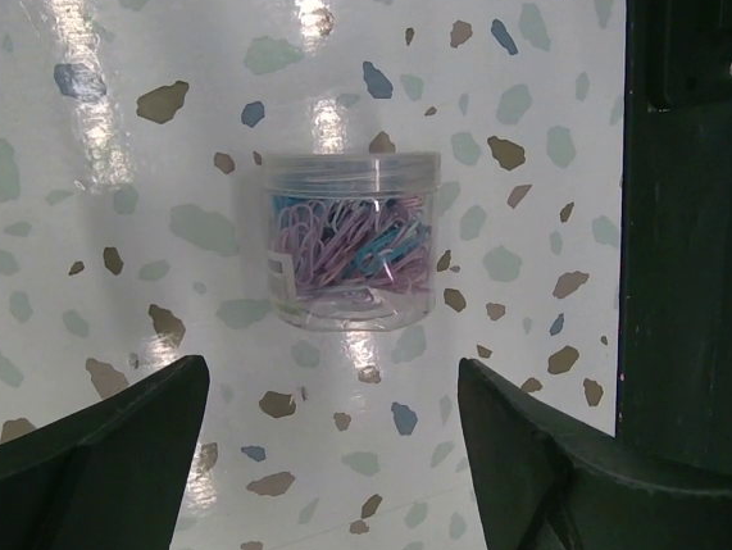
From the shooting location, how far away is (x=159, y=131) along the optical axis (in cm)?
17.4

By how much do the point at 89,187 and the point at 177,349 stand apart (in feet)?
0.222

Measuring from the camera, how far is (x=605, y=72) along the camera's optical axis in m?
0.224

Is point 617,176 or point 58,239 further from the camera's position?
point 617,176

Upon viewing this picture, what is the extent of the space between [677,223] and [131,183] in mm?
254

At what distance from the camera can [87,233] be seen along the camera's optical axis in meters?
0.175

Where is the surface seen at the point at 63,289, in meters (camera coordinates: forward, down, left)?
(0.176, 0.005, 0.109)

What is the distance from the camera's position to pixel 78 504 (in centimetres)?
7.7

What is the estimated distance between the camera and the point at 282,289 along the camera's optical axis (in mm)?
161

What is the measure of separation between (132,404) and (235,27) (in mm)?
135

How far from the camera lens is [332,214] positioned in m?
0.154

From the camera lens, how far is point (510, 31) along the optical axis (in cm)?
20.6

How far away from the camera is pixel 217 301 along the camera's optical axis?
0.195 metres

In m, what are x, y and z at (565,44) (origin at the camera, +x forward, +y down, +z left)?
(0.215, -0.099, -0.086)

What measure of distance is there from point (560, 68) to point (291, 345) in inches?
6.53

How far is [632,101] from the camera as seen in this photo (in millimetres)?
231

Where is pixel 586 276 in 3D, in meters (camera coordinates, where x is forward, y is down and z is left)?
(0.248, 0.001, -0.109)

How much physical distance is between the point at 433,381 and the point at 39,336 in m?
0.164

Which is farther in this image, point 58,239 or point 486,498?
point 58,239

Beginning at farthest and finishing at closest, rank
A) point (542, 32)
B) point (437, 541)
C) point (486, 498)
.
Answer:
1. point (437, 541)
2. point (542, 32)
3. point (486, 498)

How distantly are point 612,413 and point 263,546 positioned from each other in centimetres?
19.7

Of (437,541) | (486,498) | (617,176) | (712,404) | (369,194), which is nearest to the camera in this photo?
(486,498)
